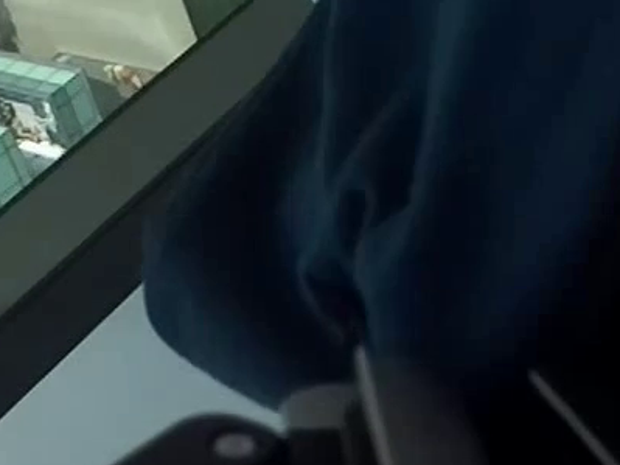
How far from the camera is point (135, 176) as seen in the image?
1673 millimetres

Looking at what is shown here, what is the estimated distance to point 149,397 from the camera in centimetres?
135.4

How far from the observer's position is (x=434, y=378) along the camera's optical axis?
137 millimetres

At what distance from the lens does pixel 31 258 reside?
5.181 feet

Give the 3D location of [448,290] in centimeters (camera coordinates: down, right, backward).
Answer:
(0.7, 1.7, -14.1)

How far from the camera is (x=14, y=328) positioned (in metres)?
1.486

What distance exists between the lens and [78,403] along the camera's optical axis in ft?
4.488

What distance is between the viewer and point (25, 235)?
5.314 feet

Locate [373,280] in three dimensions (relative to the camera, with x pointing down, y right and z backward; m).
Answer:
(0.006, 0.008, -0.146)

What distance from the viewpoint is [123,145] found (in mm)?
1732

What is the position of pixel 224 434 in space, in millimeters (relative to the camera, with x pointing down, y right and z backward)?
(21, -9, -120)

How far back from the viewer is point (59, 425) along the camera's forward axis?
1350mm
